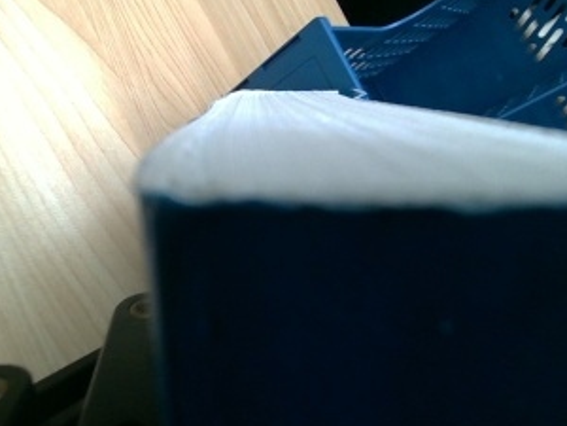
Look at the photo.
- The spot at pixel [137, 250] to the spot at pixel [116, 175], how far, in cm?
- 3.8 cm
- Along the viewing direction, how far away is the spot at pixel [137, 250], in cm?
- 18.6 cm
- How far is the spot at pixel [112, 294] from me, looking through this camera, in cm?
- 17.0 cm
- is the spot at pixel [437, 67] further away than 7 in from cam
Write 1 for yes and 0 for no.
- 1
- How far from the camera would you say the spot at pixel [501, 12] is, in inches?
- 13.9 in
